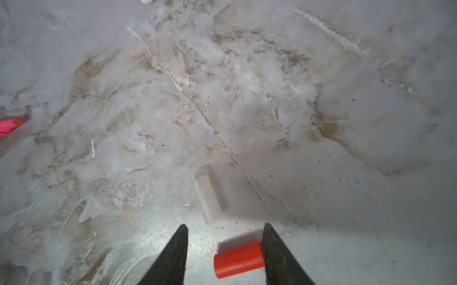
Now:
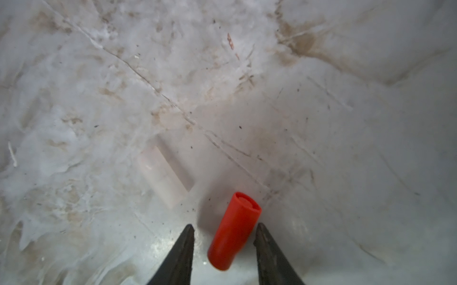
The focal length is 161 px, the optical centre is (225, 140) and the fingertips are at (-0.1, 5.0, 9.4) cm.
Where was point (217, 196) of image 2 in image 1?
[243, 222]
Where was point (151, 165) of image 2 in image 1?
[202, 187]
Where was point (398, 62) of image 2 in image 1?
[396, 161]
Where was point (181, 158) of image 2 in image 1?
[222, 186]
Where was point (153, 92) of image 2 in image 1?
[212, 133]
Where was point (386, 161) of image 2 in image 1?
[375, 230]
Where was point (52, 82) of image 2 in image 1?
[138, 104]
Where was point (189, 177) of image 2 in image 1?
[224, 202]
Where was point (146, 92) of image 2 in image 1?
[207, 131]
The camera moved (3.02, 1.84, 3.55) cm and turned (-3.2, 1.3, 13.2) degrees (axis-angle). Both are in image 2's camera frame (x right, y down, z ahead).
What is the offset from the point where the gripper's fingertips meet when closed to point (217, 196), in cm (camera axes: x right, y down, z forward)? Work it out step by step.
In image 1: (243, 222)
Lens distortion: small
Without the rotation = (243, 222) rotated by (3.2, -1.3, -13.2) degrees = (256, 205)
Disparity in x = 256 − 217 = 39 px
Pixels from centre = 256 − 225 = 31 px
Depth = (focal length × move right − pixels from centre × move ahead) / disparity = (161 × 3.02 − 31 × 3.55) / 39 = (486.22 − 110.05) / 39 = 376.17 / 39 = 9.6 cm
Right of the camera ≈ -0.4 cm
Down from the camera ≈ 3.1 cm
Offset = (right, down, depth) − fingertips = (-0.4, 3.1, 9.6) − (-0.1, 5.0, 9.4) = (-0.3, -1.9, 0.2) cm
Between the fingers? maybe
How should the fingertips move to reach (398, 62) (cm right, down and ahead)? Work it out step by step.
In image 1: (396, 161)
Lens distortion: small, but non-square pixels can throw off triangulation
Depth by eye ≈ 8.7 cm
Right of the camera ≈ 9.4 cm
Down from the camera ≈ -4.0 cm
Offset = (right, down, depth) − fingertips = (9.4, -4.0, 8.7) − (-0.1, 5.0, 9.4) = (9.5, -9.0, -0.7) cm
Between the fingers? no
